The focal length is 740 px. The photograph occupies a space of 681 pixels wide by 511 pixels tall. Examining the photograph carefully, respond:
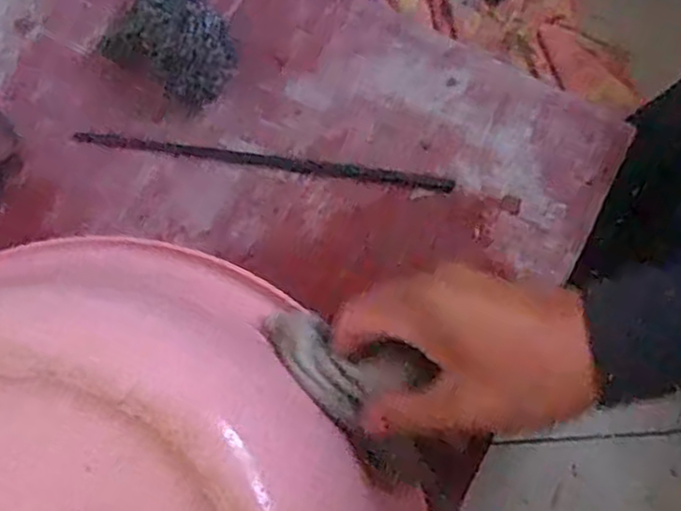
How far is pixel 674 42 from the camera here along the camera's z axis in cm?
101.9

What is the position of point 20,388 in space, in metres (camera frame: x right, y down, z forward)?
(-0.129, 0.053, 0.294)

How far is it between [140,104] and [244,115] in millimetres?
66

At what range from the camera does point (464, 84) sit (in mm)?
465

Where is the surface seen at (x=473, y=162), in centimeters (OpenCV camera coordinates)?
(8.2, -5.7, 45.8)

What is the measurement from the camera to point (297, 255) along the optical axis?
1.436ft

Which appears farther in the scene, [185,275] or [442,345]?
[185,275]

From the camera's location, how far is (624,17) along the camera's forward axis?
1.04 meters

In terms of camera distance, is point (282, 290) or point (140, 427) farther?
point (282, 290)

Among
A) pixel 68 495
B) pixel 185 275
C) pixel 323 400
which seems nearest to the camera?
pixel 68 495

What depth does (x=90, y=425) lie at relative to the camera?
0.965ft

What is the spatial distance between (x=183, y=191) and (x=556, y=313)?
0.23 meters

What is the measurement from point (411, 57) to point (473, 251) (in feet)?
0.43

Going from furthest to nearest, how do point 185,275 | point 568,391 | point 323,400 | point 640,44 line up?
point 640,44
point 185,275
point 323,400
point 568,391

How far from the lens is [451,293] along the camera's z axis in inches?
13.40

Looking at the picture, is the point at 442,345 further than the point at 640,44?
No

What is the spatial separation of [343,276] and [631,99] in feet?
2.01

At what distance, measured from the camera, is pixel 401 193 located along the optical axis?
1.475 ft

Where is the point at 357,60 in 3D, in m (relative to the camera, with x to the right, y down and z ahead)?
(0.011, -0.125, 0.470)

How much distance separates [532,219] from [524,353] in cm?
14.1

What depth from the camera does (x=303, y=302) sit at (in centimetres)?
42.6

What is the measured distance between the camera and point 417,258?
44.2 cm

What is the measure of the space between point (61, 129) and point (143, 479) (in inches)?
9.90
